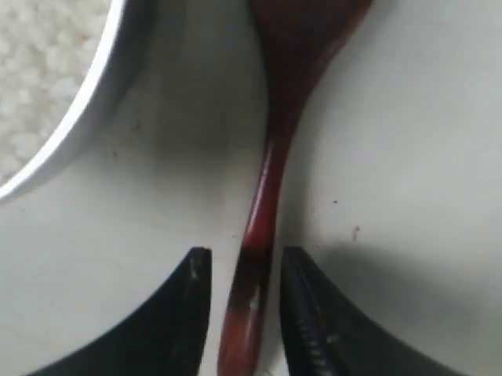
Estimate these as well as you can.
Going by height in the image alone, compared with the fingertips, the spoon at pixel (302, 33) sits higher.
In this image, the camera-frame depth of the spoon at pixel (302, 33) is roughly 11.8 centimeters.
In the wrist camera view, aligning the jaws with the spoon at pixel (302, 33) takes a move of 1.7 centimeters right and 7.0 centimeters up.
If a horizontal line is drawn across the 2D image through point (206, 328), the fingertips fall above it.
